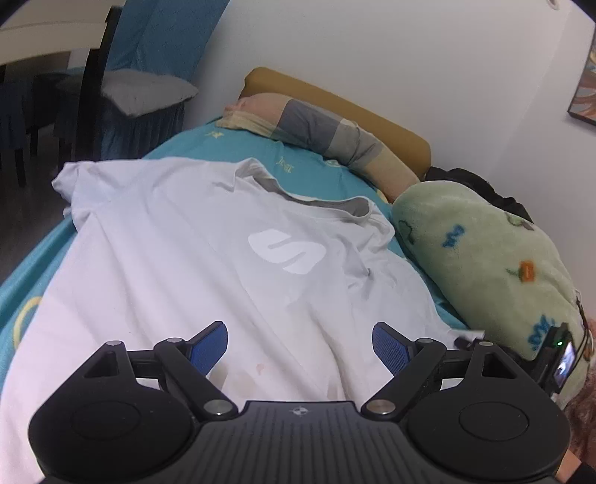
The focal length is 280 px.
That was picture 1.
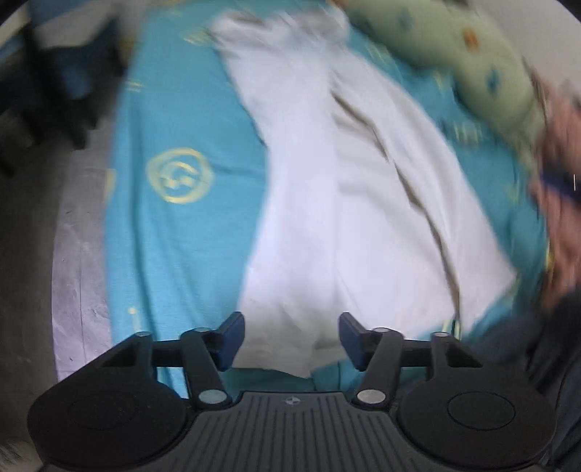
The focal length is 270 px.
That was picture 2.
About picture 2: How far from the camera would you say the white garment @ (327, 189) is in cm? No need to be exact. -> 30 centimeters.
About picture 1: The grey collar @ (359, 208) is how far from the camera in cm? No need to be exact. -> 47 centimeters.
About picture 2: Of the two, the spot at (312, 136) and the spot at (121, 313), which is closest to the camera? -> The spot at (121, 313).
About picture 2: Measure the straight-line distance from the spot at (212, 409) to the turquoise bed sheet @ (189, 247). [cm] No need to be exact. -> 23 centimeters.
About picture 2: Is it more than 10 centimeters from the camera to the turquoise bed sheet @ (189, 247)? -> Yes.
